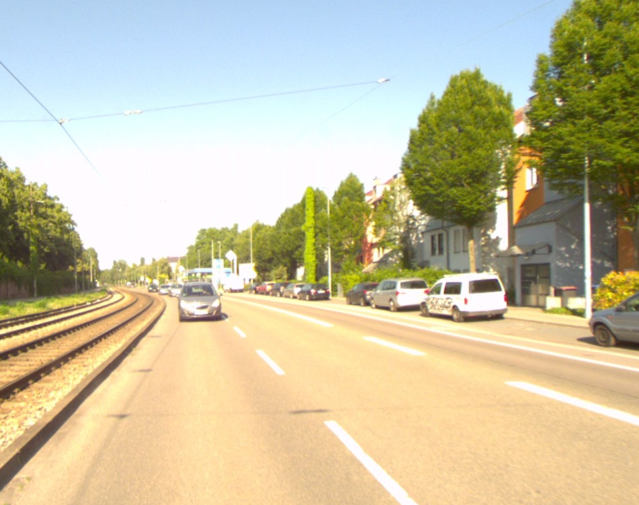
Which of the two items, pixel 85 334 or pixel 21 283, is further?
pixel 21 283

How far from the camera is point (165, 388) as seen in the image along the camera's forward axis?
25.8 feet

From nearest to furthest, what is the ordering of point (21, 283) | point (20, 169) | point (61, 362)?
point (61, 362) → point (21, 283) → point (20, 169)

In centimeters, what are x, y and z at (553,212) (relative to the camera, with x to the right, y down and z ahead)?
(1009, -173, 2735)

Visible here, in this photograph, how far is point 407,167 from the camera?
107 feet

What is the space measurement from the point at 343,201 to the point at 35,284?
106 feet

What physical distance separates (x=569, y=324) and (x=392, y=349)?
33.0 feet

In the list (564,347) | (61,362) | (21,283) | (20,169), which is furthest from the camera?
(20,169)

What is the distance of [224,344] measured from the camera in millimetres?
13714

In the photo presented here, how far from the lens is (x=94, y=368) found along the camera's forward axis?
9.19 meters

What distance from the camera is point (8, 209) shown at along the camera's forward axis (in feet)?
155

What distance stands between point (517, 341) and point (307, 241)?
138ft

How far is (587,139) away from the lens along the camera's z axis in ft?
65.5

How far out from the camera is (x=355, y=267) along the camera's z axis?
4877cm

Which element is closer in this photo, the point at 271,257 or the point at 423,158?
the point at 423,158

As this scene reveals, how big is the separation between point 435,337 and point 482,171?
14.8m

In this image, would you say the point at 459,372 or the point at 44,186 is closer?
the point at 459,372

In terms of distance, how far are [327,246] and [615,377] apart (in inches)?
1576

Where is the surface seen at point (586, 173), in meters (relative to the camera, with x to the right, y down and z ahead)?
(9.14, -2.76, 22.10)

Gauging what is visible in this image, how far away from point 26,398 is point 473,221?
27473 millimetres

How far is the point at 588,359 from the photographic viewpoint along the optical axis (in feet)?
42.3

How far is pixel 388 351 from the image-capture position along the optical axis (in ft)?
39.8

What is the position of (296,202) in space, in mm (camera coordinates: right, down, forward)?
(-3681, -6214, 66600)
